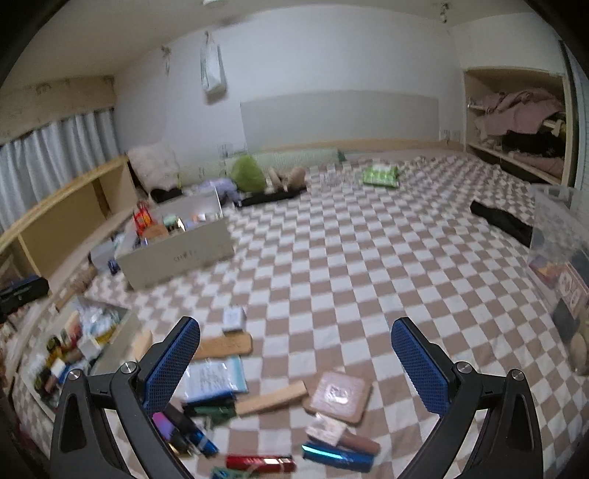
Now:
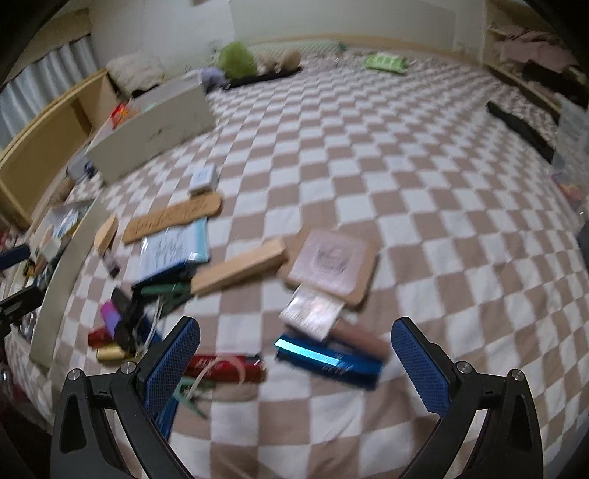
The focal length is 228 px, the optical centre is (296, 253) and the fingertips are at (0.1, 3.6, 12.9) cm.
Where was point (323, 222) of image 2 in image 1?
[333, 364]
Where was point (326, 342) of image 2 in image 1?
[336, 446]
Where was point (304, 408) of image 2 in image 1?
out of view
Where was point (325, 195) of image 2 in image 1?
[334, 341]
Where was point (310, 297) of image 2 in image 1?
[325, 419]
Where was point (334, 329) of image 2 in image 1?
[341, 438]
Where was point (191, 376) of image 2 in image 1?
[240, 469]
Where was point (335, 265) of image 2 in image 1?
[341, 397]
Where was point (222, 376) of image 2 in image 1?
[265, 469]
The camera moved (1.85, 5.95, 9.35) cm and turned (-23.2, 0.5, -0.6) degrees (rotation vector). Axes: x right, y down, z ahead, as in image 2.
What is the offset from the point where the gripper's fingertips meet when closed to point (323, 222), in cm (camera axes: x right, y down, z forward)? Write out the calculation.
Match in image 1: (333, 364)
Lens distortion: too large to triangulate
Depth by eye ≈ 22.9 cm
Right of the camera = (x - centre x) × depth / focal length = (323 - 296) × 22.9 / 228 = 2.7 cm
Down from the camera = (y - centre y) × depth / focal length = (222 - 253) × 22.9 / 228 = -3.1 cm
Offset = (right, down, depth) - fingertips = (2.7, -3.1, 22.9) - (0.1, 3.6, 12.9) = (2.6, -6.7, 10.0) cm
If I closed now, would that point be between the fingertips? no
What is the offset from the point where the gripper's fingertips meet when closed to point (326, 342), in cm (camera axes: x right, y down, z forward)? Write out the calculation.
Match in image 1: (336, 446)
Lens distortion: too large to triangulate
Depth by eye ≈ 16.1 cm
Right of the camera ≈ 2.2 cm
Down from the camera ≈ 6.7 cm
Offset = (right, down, depth) - fingertips = (2.2, 6.7, 16.1) - (0.1, 3.6, 12.9) = (2.1, 3.1, 3.2) cm
If I closed now, would that point be between the fingertips? no
